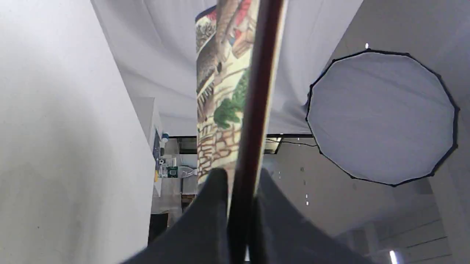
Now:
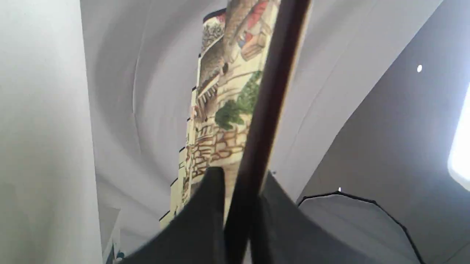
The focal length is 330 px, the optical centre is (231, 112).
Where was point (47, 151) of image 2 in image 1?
[59, 68]
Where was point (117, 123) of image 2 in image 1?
[129, 12]
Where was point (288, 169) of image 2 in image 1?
[316, 35]
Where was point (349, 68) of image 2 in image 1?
out of view
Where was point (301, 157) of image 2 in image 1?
[331, 20]
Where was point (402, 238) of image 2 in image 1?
[436, 87]
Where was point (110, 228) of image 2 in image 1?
[149, 116]
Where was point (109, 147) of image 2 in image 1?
[127, 39]
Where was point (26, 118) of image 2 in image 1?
[17, 35]
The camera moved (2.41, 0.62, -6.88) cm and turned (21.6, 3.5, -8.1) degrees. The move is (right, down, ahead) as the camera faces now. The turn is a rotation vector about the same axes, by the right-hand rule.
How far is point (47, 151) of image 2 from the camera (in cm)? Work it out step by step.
In image 1: (59, 68)
Lens distortion: small
Corrected for the turn = (59, 68) rotated by (-21.6, -3.5, 8.1) degrees = (30, 168)
Parallax in x = 30 - 47 = -17 px
Pixels from centre = 30 - 231 = -201 px
Depth = (focal length * move right - pixels from centre * move ahead) / parallax = (330 * 2.41 - (-201) * (-6.88)) / (-17) = (795.3 - 1382.88) / (-17) = -587.58 / (-17) = 34.6 cm
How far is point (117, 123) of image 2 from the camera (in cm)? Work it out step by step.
In image 1: (129, 12)
Lens distortion: small
Corrected for the turn = (129, 12) rotated by (-21.6, -3.5, 8.1) degrees = (118, 124)
Parallax in x = 118 - 117 = 1 px, too small to triangulate
Estimated depth ~ 146.1 cm
